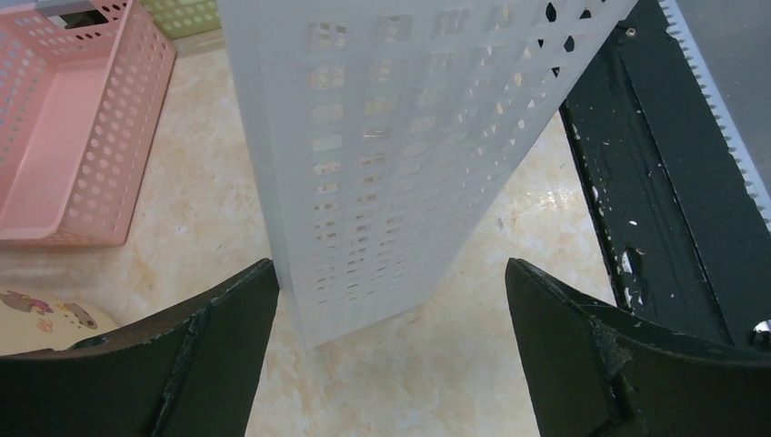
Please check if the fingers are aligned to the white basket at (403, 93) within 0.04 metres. no
